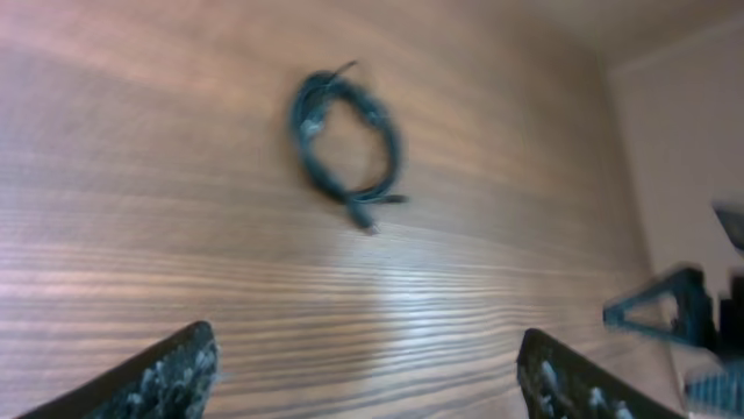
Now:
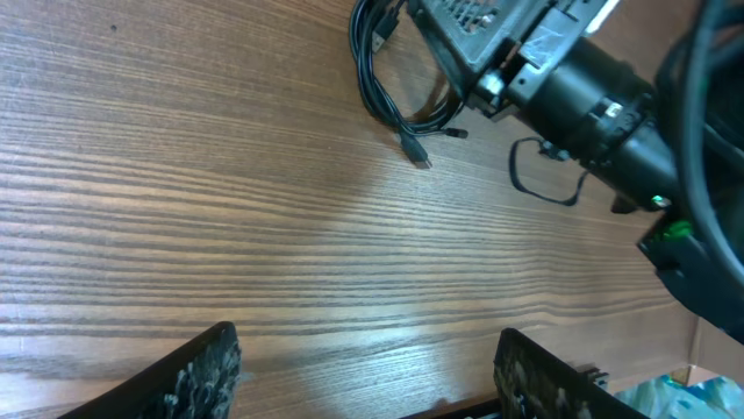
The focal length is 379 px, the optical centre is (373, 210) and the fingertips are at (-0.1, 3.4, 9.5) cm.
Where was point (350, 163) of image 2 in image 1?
[302, 235]
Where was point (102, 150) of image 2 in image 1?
[51, 239]
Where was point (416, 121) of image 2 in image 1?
[359, 191]
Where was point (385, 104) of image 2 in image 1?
[329, 177]
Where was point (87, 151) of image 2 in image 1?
[34, 241]
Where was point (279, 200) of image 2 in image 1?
[236, 276]
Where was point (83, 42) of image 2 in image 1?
[39, 142]
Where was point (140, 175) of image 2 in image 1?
[89, 260]
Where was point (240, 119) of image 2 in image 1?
[191, 201]
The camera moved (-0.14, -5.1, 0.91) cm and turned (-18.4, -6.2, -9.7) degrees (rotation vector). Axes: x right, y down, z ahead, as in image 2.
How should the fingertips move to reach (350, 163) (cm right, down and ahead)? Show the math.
In image 1: (302, 235)
Lens distortion: small
Without the rotation = (302, 235) rotated by (18.4, 6.2, 9.7) degrees = (349, 103)
Shift in y = 103 - 163 = -60 px
Pixels from centre = 103 - 210 = -107 px
Depth = (focal length · move down - pixels from centre · move ahead) / shift = (379 · (-5.1) - (-107) · 0.91) / (-60) = (-1932.9 - (-97.37)) / (-60) = -1835.53 / (-60) = 30.6 cm
Right of the camera = (x - centre x) · depth / focal length = (350 - 373) · 30.6 / 379 = -1.9 cm
Down from the camera = (y - centre y) · depth / focal length = (163 - 210) · 30.6 / 379 = -3.8 cm
Offset = (right, down, depth) - fingertips = (-1.9, -3.8, 30.6) - (-0.1, 3.4, 9.5) = (-1.8, -7.2, 21.1) cm
If I closed now, would that point be between the fingertips? no
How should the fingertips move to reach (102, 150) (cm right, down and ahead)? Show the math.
In image 1: (51, 239)
Lens distortion: small
Without the rotation = (51, 239) rotated by (18.4, 6.2, 9.7) degrees = (112, 68)
Shift in y = 68 - 150 = -82 px
Pixels from centre = 68 - 210 = -142 px
Depth = (focal length · move down - pixels from centre · move ahead) / shift = (379 · (-5.1) - (-142) · 0.91) / (-82) = (-1932.9 - (-129.22)) / (-82) = -1803.68 / (-82) = 22.0 cm
Right of the camera ≈ -15.9 cm
Down from the camera ≈ -3.5 cm
Offset = (right, down, depth) - fingertips = (-15.9, -3.5, 22.0) - (-0.1, 3.4, 9.5) = (-15.8, -6.9, 12.5) cm
If I closed now, would that point be between the fingertips? no
